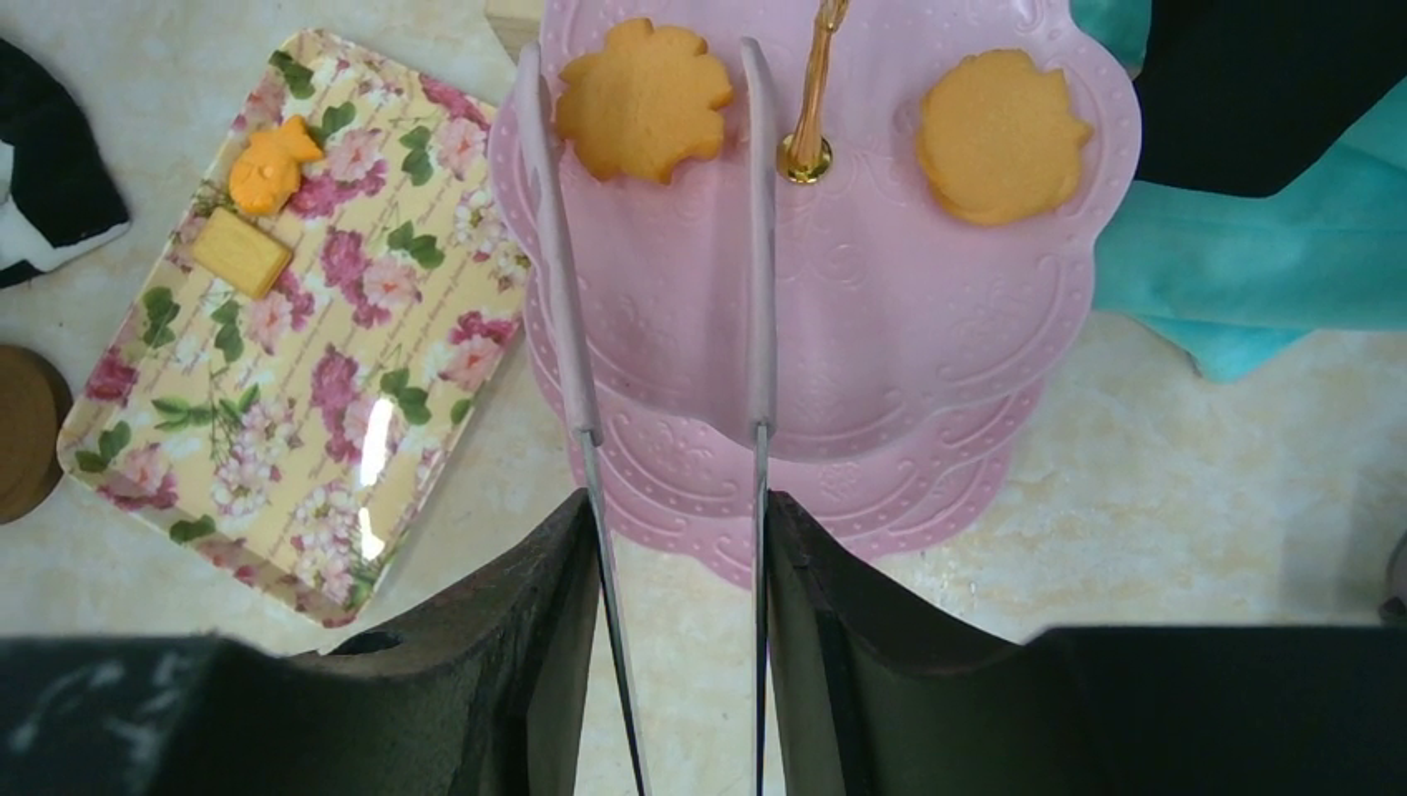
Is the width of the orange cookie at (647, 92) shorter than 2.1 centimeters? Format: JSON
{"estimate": false}
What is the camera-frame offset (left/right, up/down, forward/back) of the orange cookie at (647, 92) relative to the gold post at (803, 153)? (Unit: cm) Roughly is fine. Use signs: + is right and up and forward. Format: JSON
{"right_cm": -4, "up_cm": 2, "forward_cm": 0}
